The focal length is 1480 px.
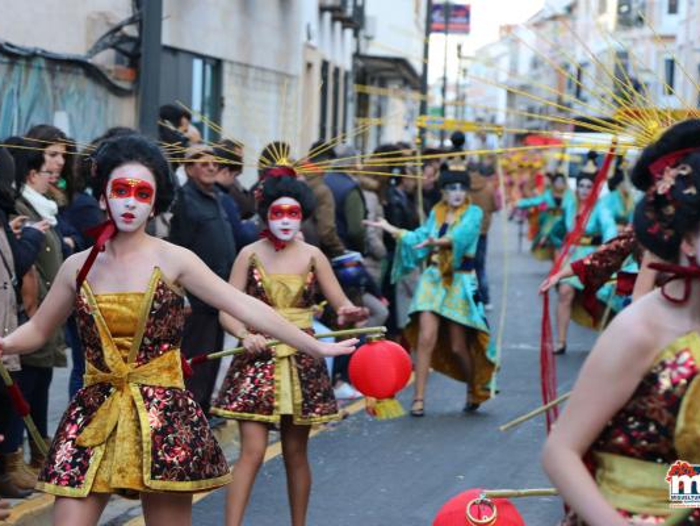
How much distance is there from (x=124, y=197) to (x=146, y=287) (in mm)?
328

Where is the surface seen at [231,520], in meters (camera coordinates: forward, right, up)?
(6.48, -0.52, -1.13)

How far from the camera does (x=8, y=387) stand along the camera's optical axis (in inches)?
210

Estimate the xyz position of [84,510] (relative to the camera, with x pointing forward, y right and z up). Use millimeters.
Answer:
(4951, -890, -830)

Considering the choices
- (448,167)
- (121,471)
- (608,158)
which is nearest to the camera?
(121,471)

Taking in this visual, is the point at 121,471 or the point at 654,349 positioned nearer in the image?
the point at 654,349

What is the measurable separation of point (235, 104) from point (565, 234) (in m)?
4.82

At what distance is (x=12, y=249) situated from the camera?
278 inches

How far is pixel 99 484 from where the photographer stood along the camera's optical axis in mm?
4960

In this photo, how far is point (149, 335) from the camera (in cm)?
510

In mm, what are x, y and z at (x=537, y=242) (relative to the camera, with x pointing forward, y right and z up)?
(20655, 2618, 284)

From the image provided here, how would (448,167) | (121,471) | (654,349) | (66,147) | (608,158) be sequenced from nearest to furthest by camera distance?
(654,349) < (121,471) < (608,158) < (66,147) < (448,167)

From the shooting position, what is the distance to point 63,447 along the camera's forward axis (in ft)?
16.5

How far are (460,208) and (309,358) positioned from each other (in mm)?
4475

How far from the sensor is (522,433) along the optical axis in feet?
33.1

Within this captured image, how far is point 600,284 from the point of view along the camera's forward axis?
7225mm

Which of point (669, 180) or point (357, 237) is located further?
point (357, 237)

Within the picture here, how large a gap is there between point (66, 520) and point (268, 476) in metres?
3.63

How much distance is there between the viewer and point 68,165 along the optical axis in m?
8.28

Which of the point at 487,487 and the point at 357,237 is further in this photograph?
the point at 357,237

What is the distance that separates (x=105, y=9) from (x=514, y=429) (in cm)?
692

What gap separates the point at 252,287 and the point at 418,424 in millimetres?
3562

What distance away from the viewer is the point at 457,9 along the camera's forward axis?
33.5 metres
